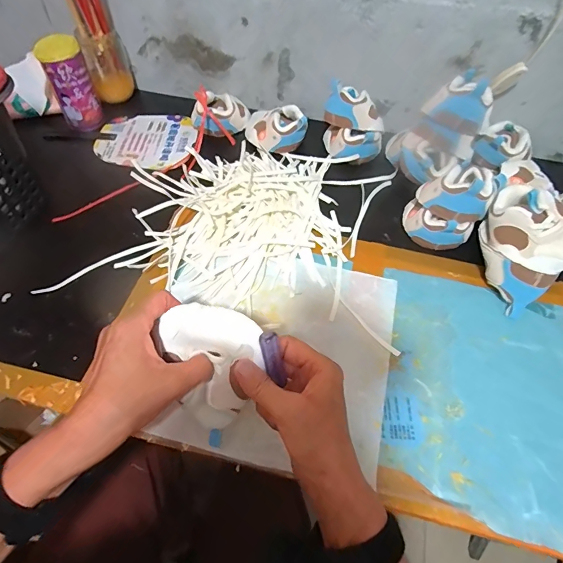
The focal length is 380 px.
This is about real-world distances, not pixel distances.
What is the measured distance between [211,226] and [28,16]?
1.962ft

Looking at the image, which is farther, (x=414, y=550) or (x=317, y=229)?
(x=414, y=550)

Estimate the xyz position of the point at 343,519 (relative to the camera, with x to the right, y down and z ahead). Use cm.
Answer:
(4.2, 16.2, 26.2)

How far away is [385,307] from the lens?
475 millimetres

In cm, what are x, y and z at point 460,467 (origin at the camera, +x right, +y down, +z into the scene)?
(17.3, 17.9, 37.1)

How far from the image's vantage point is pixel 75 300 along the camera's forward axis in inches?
18.68

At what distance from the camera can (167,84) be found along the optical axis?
737mm

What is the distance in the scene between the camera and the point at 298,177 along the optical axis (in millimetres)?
591

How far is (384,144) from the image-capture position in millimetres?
672

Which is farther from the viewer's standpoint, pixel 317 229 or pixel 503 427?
pixel 317 229

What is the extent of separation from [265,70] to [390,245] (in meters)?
0.394

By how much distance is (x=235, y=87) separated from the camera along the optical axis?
28.16 inches

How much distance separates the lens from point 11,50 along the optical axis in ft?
2.581

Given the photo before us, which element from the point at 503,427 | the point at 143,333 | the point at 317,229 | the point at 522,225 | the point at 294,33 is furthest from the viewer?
the point at 294,33

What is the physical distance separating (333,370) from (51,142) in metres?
0.655

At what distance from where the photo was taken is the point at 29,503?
257 mm

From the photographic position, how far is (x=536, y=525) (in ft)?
1.132

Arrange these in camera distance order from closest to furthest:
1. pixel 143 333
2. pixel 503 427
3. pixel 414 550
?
1. pixel 143 333
2. pixel 503 427
3. pixel 414 550

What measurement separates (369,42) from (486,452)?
0.593 meters

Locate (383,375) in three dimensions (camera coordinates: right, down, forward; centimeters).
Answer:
(11.3, 10.3, 42.4)

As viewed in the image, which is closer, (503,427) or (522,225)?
(503,427)

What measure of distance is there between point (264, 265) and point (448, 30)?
449mm

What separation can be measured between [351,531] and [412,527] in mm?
880
